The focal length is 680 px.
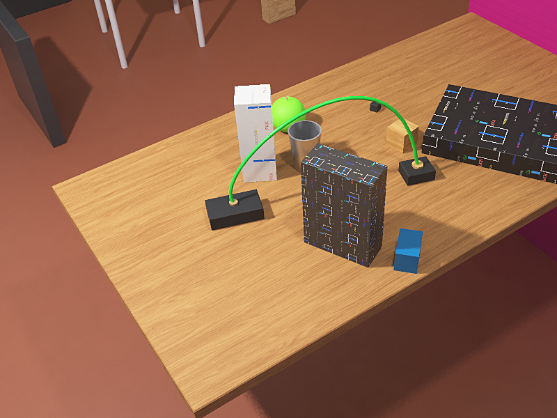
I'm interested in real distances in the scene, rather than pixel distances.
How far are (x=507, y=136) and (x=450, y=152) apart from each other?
0.12m

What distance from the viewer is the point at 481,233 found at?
1.33 meters

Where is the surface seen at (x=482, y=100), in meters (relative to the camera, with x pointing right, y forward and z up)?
(0.472, 1.564, 0.250)

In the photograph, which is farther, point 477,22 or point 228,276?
point 477,22

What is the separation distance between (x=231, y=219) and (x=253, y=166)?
14.4cm

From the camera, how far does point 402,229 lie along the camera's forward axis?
1.29m

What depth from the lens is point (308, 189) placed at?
123.2 cm

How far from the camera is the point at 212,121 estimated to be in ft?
5.43

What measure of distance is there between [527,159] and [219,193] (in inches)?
25.66

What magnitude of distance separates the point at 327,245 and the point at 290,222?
0.11 m

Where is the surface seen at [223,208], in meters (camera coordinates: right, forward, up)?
(-0.111, 1.375, 0.001)

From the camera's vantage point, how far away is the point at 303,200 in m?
1.26

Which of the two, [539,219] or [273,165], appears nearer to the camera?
[273,165]

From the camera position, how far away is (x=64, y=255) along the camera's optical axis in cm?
225.3

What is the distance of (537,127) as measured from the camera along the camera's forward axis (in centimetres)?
147.9

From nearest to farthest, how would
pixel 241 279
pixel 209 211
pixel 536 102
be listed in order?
1. pixel 241 279
2. pixel 209 211
3. pixel 536 102

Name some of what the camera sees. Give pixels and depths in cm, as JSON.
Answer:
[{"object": "block", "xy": [408, 251], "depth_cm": 124.5}, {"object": "cube", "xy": [401, 136], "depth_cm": 149.6}, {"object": "cup", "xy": [303, 134], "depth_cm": 148.5}, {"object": "box", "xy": [255, 131], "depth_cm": 138.7}]

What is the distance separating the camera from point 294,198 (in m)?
1.44
